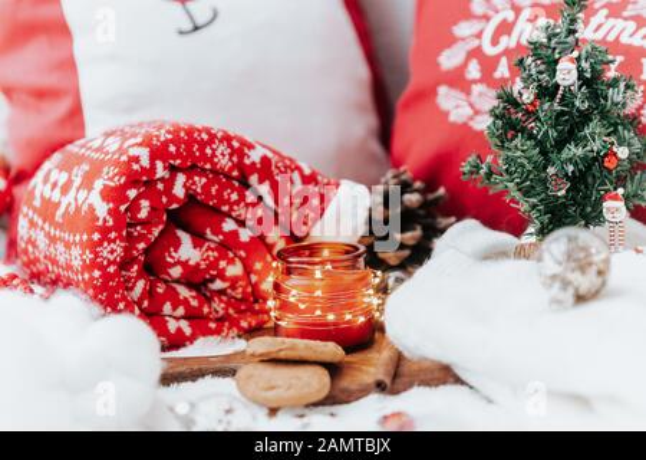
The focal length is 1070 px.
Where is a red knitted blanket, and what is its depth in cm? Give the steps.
Location: (170, 226)
Edge pixels: (20, 226), (319, 214)
Apparent span = √((319 − 20)² + (226 − 214)²) = 299 px
Actual span ≈ 26.1 cm
Depth = focal length × actual span / apparent span = 1070 × 26.1 / 299 = 93.4 cm
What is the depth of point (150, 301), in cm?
92.5
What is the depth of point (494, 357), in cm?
77.4
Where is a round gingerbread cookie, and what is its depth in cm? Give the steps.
Location: (283, 384)
Edge pixels: (236, 383), (330, 384)
Apparent span = √((330 − 236)² + (384 − 383)²) = 94 px
Actual span ≈ 7.1 cm
Depth = focal length × actual span / apparent span = 1070 × 7.1 / 94 = 80.8 cm
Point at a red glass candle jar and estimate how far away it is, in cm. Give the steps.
Location: (325, 293)
Edge pixels: (279, 260), (373, 328)
Apparent span = √((373 − 279)² + (328 − 260)²) = 116 px
Actual span ≈ 9.9 cm
Depth = focal length × actual span / apparent span = 1070 × 9.9 / 116 = 91.3 cm
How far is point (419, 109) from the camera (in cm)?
112.6
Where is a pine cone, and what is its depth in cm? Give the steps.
Location: (411, 226)
Edge pixels: (391, 289), (409, 173)
Apparent span = √((409 − 391)² + (289 − 173)²) = 117 px
Actual span ≈ 11.9 cm
Depth = focal length × actual span / apparent span = 1070 × 11.9 / 117 = 108.8 cm
